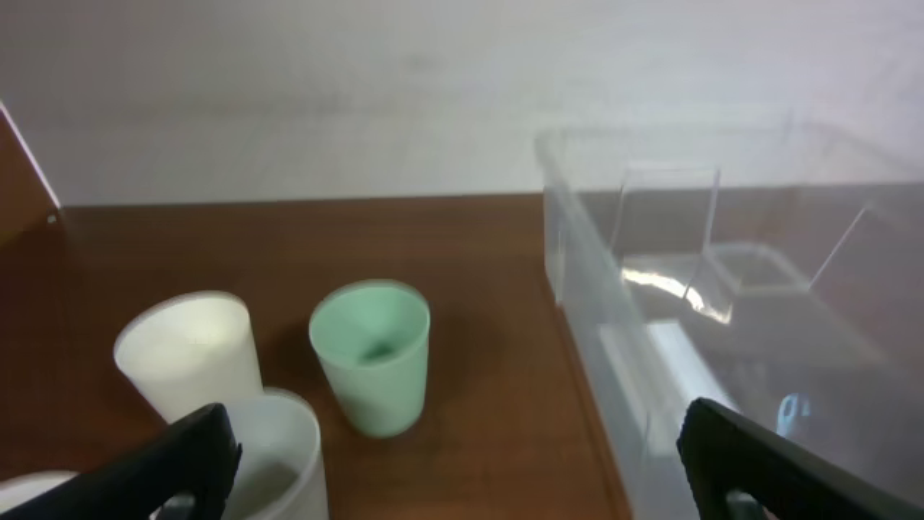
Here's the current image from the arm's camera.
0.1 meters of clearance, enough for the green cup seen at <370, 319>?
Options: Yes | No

Yes

